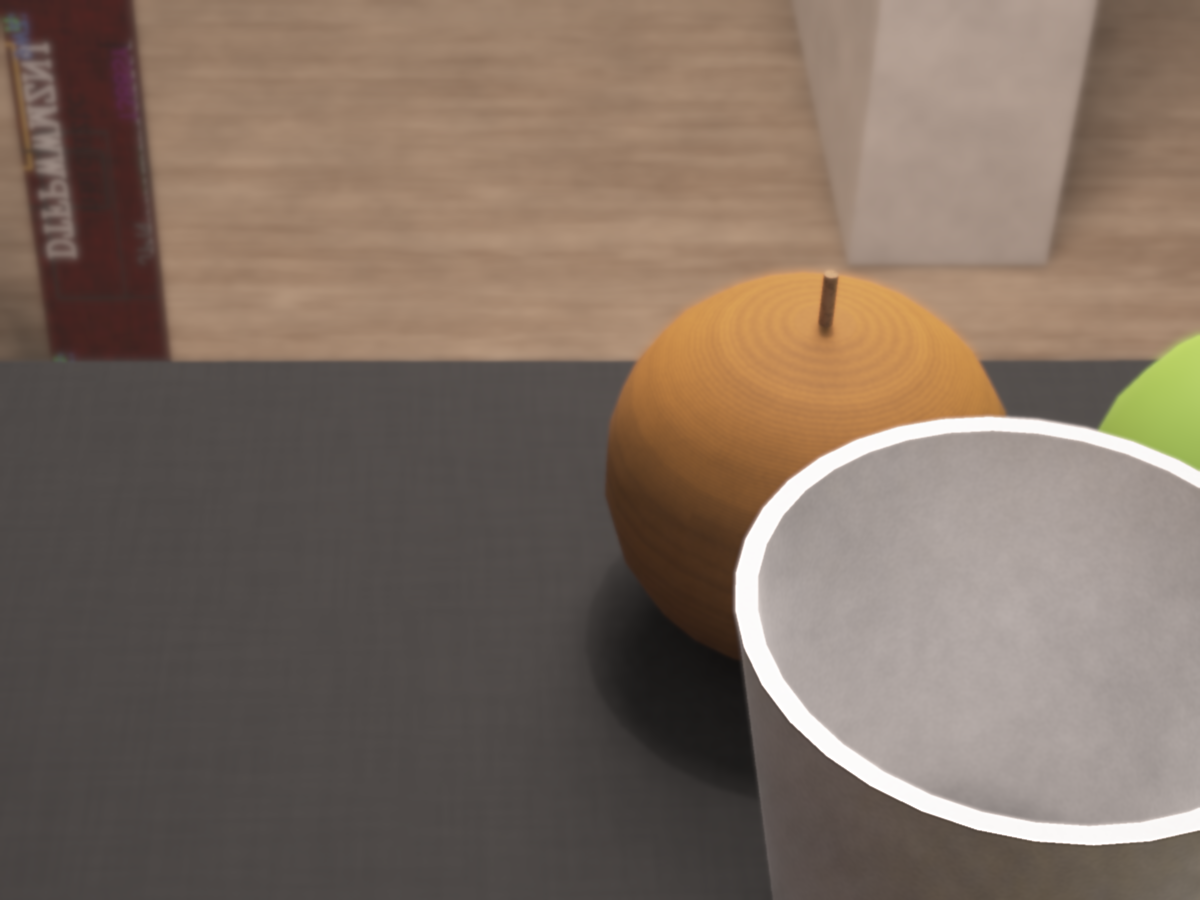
the point at (297, 60) distance from lens:
2.080 m
nearer of the point at (1114, 682) and the point at (846, 862):
The point at (846, 862)
depth of the point at (898, 348):
0.394 m
nearer to lens (the point at (154, 319) / the point at (866, 509)):
The point at (866, 509)
